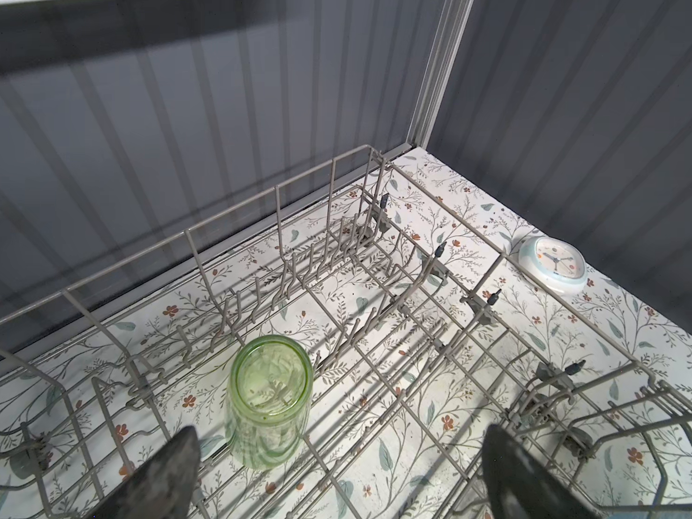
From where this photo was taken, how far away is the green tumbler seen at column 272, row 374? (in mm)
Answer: I'd say 229 millimetres.
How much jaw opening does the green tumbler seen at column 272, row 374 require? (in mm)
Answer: 56 millimetres
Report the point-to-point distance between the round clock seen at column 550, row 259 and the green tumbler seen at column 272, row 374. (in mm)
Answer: roughly 512 millimetres
